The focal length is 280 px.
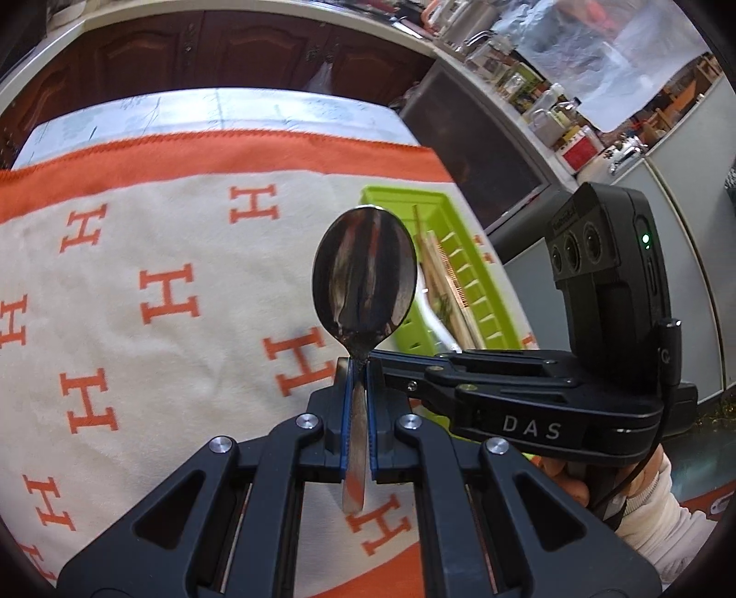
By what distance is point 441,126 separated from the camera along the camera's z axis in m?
0.715

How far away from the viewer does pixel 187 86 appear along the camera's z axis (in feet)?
1.633

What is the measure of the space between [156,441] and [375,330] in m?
0.153

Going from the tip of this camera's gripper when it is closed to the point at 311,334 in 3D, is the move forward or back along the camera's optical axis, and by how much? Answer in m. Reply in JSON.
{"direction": "forward", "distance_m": 0.069}

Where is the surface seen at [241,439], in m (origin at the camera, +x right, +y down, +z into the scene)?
(-0.074, 0.093, 0.147)

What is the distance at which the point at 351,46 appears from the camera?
0.580 meters

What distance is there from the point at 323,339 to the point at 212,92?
0.362 metres

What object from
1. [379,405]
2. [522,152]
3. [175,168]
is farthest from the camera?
[522,152]

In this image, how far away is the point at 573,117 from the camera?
0.526 metres

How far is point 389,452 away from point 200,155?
0.285 meters

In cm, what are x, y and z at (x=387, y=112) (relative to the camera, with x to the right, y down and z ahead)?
(4.8, -31.6, 43.4)

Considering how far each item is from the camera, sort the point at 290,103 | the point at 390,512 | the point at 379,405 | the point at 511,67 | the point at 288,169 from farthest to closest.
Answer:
1. the point at 511,67
2. the point at 290,103
3. the point at 288,169
4. the point at 390,512
5. the point at 379,405

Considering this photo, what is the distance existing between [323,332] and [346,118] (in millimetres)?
323

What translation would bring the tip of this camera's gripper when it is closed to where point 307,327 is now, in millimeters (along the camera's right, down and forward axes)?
(-38, -7, 70)

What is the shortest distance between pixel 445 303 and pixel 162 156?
1.005ft

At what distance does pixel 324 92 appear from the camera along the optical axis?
692 millimetres

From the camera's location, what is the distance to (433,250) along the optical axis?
261 mm

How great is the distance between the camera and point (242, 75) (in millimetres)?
551

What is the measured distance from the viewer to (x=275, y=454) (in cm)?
6.1

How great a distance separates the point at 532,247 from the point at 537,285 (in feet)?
0.303

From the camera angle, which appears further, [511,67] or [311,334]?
[511,67]

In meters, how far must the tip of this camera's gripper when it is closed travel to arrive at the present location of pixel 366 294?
0.039

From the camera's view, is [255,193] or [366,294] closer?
[366,294]

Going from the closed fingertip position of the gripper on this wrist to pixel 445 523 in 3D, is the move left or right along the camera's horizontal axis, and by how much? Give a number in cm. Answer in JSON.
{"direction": "right", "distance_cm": 1.7}

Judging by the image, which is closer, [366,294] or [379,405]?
[379,405]

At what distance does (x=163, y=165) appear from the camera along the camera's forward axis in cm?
20.0

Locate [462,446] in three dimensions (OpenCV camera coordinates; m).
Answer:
(0.029, 0.044, 0.067)
